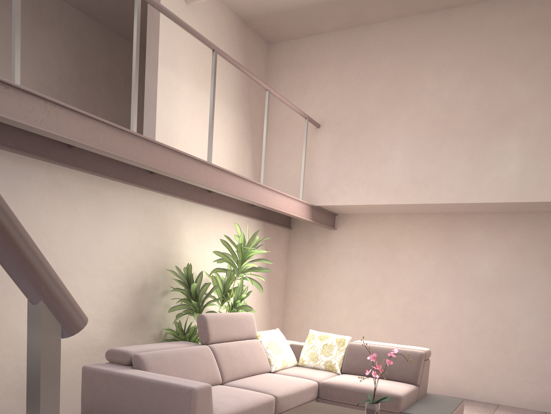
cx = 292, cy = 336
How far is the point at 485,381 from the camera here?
587 centimetres

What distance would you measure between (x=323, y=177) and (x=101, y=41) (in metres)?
3.23

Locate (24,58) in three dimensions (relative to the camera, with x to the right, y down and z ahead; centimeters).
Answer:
(-287, -299, 524)

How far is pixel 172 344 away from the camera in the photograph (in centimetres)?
390

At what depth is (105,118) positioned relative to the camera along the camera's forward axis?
6216 millimetres

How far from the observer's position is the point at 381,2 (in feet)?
16.9

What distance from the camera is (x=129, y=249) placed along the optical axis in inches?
176

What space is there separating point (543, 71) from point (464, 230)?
1.76 metres

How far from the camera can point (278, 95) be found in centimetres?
506

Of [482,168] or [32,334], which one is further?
[482,168]

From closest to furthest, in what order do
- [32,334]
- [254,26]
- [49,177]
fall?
[32,334] < [49,177] < [254,26]

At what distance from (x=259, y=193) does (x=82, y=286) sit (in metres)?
1.98

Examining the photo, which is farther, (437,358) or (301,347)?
(437,358)

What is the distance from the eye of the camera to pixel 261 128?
20.6 ft

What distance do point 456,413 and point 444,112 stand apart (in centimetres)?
322

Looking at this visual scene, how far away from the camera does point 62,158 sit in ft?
12.3

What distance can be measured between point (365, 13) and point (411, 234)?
98.6 inches

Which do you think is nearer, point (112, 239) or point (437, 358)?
point (112, 239)

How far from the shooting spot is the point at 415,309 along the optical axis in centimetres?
622

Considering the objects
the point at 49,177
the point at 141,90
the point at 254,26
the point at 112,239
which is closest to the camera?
the point at 49,177

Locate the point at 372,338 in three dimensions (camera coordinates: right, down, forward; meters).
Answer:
(1.07, 0.02, 6.52)

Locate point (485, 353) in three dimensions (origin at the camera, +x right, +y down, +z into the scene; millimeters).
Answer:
(2318, 189, 5856)

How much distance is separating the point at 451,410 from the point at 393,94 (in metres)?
3.60
